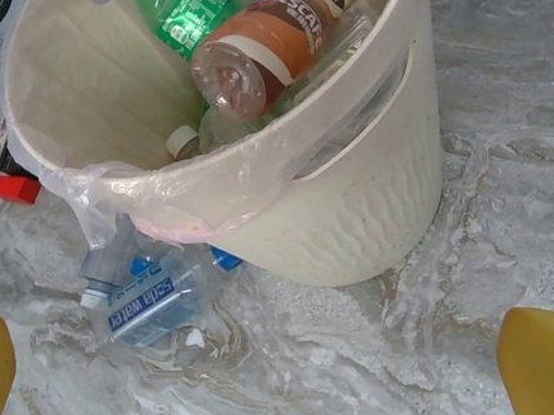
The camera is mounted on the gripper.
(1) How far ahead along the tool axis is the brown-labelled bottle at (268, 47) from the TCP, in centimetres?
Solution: roughly 22 centimetres
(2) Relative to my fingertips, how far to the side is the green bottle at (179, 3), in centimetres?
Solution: left by 5 centimetres
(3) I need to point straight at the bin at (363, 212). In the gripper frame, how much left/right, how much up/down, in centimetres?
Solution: right by 7 centimetres, down by 10 centimetres
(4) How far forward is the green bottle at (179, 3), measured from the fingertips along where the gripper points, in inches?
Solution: roughly 12 inches
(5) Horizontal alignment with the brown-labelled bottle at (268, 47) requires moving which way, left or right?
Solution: right
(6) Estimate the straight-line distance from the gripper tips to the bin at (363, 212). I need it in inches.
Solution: roughly 9 inches
